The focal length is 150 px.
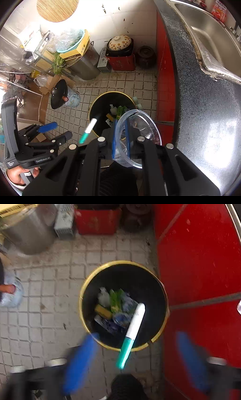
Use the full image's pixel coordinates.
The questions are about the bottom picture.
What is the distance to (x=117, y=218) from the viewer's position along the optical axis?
0.746 m

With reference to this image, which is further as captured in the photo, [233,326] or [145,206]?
[145,206]

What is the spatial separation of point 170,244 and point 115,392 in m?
0.763

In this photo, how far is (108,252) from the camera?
2.957ft

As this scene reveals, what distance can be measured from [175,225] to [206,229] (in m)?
0.229

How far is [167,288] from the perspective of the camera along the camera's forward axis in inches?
27.07

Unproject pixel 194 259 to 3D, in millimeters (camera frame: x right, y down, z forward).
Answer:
(250, -144, 433)

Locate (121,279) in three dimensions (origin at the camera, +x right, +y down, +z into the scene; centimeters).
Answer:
(0.4, -7.8, 49.8)

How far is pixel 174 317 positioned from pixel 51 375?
0.615 meters

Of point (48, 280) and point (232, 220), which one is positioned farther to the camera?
point (48, 280)

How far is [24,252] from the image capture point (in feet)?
2.680

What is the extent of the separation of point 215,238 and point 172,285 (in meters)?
0.332

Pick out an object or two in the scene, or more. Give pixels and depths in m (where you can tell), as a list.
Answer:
- pen (132,334)
- bin (124,266): 0.407 m

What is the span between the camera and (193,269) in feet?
1.462

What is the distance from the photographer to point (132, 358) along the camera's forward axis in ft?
2.746

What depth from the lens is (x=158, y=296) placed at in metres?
0.423

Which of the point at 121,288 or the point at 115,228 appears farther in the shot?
the point at 115,228

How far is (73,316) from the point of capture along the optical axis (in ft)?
2.751
